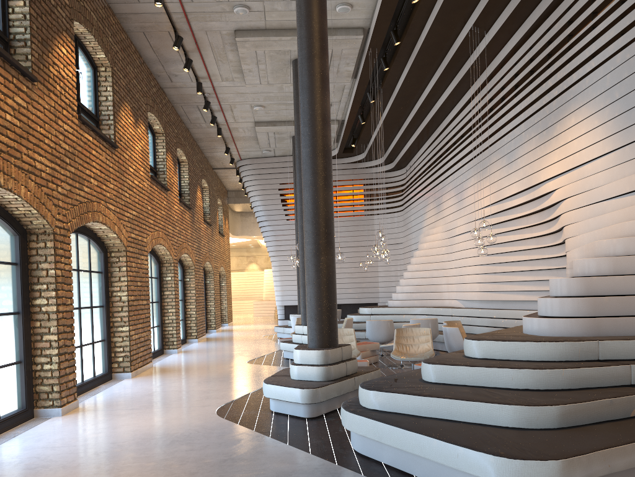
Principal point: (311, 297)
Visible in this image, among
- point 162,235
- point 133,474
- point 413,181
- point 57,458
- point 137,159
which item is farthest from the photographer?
point 413,181

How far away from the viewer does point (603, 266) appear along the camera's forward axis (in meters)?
5.09

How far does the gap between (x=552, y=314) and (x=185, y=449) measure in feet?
11.7

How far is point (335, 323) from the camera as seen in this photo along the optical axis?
6.56 metres

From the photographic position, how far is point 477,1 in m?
8.45

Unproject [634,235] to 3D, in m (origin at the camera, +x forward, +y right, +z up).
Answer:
(5.35, 3.16, 0.61)

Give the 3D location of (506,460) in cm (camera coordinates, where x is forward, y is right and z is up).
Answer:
(325, 116, -97)

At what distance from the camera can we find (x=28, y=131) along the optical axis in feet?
19.6

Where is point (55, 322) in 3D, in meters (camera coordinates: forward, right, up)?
(6.53, -3.05, -0.30)

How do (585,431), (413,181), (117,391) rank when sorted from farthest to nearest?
(413,181)
(117,391)
(585,431)

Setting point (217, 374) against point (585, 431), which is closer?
point (585, 431)

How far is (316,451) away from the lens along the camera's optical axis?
15.6 ft

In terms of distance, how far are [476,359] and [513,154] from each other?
542 centimetres

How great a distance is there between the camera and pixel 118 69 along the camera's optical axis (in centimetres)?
927

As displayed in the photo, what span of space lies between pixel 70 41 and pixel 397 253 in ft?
42.4

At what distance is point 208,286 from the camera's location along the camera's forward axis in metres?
19.9

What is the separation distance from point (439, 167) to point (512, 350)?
964 centimetres

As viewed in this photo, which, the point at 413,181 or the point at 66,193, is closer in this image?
the point at 66,193

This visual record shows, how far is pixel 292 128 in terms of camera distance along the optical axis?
15470 mm

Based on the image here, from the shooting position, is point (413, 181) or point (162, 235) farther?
point (413, 181)

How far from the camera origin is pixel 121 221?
9171mm

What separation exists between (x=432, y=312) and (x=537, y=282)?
3.41 metres

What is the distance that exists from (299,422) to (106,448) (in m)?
1.94
